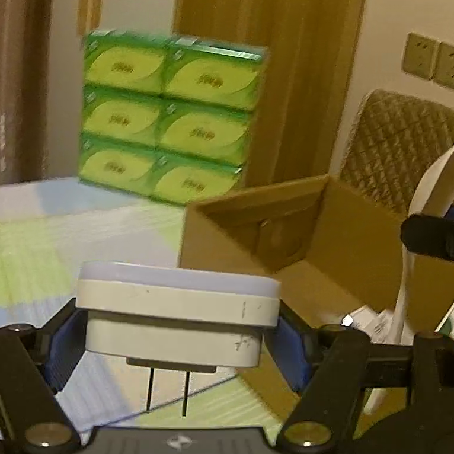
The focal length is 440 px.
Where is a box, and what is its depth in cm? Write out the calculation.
Position in the image: (208, 73)
Edge pixels: (166, 64), (260, 81)
Size in pixels = sqrt((260 - 166)**2 + (81 - 64)**2) = 96 px
Physical size ~ 13.5 cm
Depth = focal length * physical size / size in pixels = 440 * 13.5 / 96 = 61.9 cm
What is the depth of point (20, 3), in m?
1.27
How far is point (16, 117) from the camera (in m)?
1.45
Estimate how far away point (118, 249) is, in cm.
57.5
